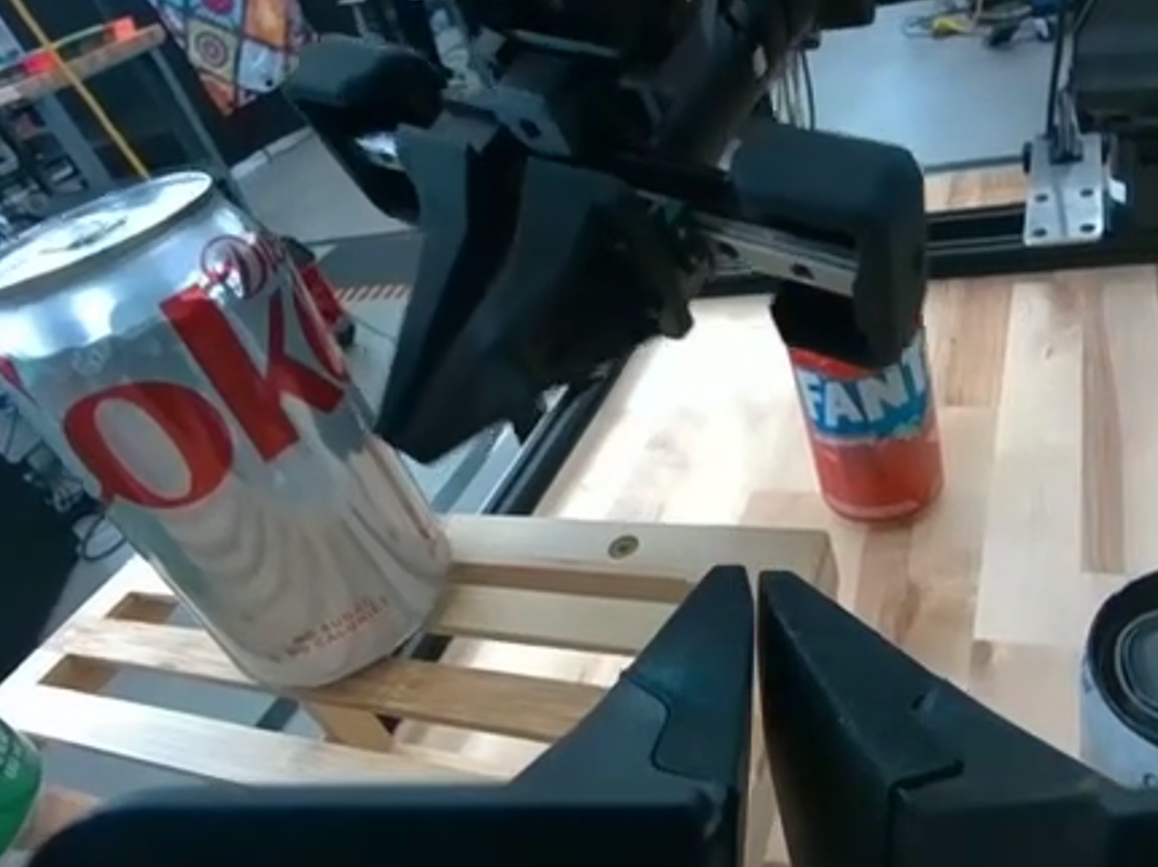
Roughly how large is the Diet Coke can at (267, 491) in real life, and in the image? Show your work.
Actual size ≈ 12.9 cm
Opposite edges: (69, 214), (384, 654)
Apparent size = √((384 − 69)² + (654 − 214)²) = 541 px
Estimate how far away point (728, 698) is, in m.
0.070
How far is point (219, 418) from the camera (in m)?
0.188
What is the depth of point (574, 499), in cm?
55.3
